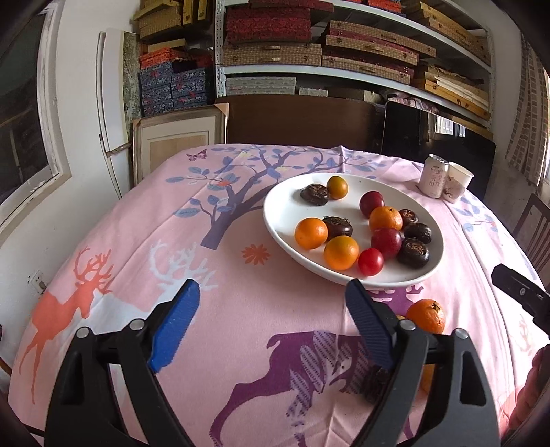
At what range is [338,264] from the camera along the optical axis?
20.1 cm

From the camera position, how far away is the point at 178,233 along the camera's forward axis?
0.892 feet

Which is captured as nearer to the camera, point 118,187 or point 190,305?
point 190,305

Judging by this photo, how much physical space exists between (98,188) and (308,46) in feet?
4.660

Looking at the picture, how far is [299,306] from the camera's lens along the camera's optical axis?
0.628 feet

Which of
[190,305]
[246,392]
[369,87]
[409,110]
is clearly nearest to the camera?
[190,305]

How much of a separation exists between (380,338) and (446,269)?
0.251 m

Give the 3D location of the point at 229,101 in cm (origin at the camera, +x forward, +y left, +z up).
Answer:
(102.0, 24.0, 69.7)

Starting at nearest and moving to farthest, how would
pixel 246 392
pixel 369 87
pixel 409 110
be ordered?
1. pixel 246 392
2. pixel 409 110
3. pixel 369 87

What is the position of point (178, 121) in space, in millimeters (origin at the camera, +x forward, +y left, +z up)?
(1033, 544, 607)

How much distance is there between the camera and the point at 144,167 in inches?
44.68

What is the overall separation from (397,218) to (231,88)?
116.3cm

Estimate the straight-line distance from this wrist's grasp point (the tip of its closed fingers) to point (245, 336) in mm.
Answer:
74

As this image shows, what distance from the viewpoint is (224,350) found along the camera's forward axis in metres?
0.154

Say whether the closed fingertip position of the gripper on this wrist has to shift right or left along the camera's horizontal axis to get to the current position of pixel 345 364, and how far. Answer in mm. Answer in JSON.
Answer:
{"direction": "right", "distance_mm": 62}

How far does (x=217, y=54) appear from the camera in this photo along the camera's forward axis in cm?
85.4

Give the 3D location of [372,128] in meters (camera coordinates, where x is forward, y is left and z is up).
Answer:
(0.986, -0.555, 0.541)

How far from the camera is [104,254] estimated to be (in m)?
0.222

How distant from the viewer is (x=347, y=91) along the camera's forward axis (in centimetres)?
100.2

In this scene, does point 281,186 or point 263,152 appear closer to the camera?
point 281,186

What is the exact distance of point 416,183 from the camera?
42.9 cm

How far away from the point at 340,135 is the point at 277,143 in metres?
0.353

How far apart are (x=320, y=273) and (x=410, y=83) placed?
134.8 centimetres

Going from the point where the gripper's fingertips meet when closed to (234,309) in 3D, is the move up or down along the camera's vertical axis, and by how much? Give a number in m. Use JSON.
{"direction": "down", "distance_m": 0.044}

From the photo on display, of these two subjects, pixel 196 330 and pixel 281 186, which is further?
pixel 281 186

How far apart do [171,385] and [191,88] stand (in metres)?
1.405

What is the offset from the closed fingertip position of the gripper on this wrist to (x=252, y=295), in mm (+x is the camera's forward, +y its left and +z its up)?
(71, 19, -34)
